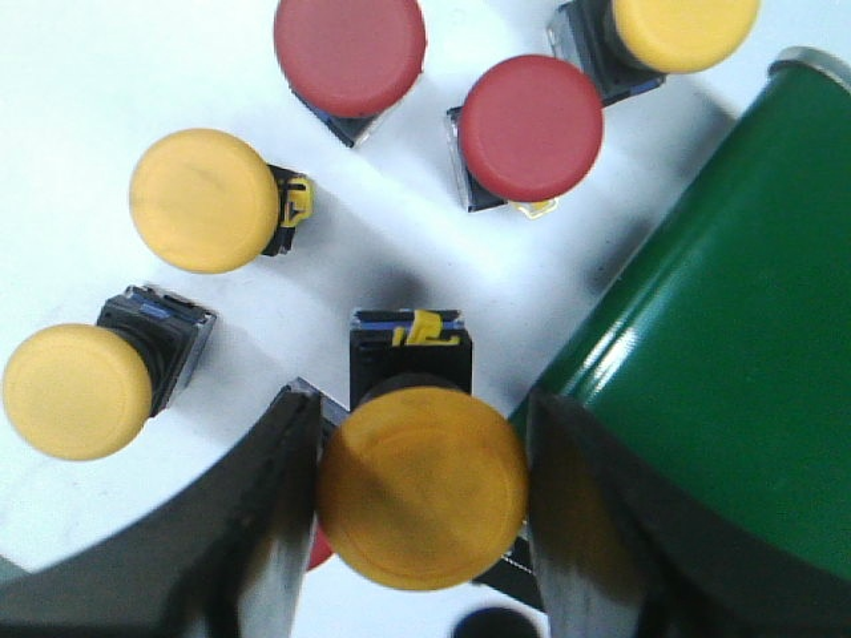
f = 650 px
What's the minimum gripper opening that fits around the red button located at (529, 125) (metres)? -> About 0.037 m.
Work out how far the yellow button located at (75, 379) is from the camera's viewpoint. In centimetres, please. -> Maybe 17.3 cm.
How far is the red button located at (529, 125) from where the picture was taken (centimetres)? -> The camera is 17.1 cm from the red button located at (529, 125).
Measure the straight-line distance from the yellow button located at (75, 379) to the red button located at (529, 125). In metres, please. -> Somewhere around 0.137 m.
